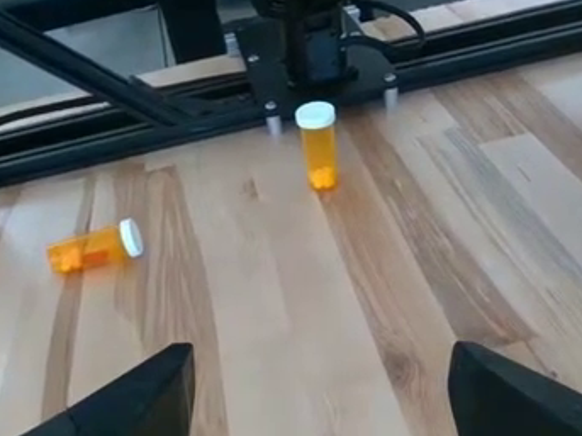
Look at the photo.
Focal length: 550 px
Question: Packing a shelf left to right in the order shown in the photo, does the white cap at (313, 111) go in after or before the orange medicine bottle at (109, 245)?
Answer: After

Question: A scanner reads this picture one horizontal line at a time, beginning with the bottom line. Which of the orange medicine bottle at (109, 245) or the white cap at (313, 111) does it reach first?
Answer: The orange medicine bottle

